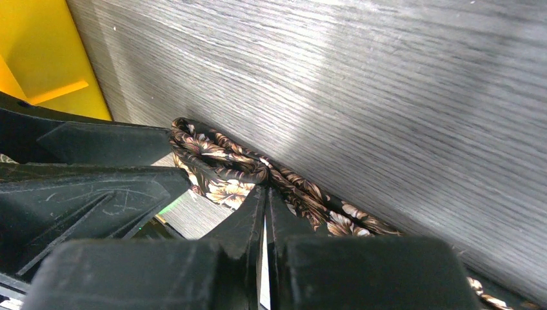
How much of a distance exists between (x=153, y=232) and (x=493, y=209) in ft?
1.088

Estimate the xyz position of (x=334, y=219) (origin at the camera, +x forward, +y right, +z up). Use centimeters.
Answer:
(11.9, 2.7, -2.6)

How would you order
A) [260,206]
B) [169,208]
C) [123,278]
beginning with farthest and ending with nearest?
[169,208] > [260,206] > [123,278]

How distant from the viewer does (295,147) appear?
0.125 metres

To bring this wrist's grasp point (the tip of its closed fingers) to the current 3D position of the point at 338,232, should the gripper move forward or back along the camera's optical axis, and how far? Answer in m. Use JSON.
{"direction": "back", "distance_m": 0.032}

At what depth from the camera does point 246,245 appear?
0.074 metres

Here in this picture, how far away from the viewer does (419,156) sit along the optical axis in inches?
3.57

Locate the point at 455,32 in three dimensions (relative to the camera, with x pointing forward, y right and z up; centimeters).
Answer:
(6.8, 4.6, 3.1)

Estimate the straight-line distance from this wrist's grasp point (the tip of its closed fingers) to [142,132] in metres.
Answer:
0.083

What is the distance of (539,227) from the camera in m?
0.079

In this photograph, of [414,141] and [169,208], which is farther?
[169,208]

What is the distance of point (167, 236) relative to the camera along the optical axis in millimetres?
327

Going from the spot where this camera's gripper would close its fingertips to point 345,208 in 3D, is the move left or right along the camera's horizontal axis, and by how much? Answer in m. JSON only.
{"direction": "right", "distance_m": 0.035}

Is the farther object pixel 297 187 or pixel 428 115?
pixel 297 187

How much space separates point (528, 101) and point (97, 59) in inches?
9.77

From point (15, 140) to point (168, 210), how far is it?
6.63 inches

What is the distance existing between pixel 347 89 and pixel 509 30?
4.3cm

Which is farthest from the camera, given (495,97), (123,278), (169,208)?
(169,208)

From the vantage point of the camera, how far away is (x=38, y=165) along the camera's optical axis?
0.116m

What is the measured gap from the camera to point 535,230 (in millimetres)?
80

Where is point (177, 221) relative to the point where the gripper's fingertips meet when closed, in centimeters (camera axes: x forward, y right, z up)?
(14.6, -9.5, -4.9)

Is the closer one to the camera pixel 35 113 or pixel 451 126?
pixel 451 126

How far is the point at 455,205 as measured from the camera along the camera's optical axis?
0.300ft

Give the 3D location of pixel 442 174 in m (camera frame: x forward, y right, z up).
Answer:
(0.089, 0.055, -0.005)

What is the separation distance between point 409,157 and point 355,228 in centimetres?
3.7

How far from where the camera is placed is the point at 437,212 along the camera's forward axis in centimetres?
9.7

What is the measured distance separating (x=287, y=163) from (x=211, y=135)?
47mm
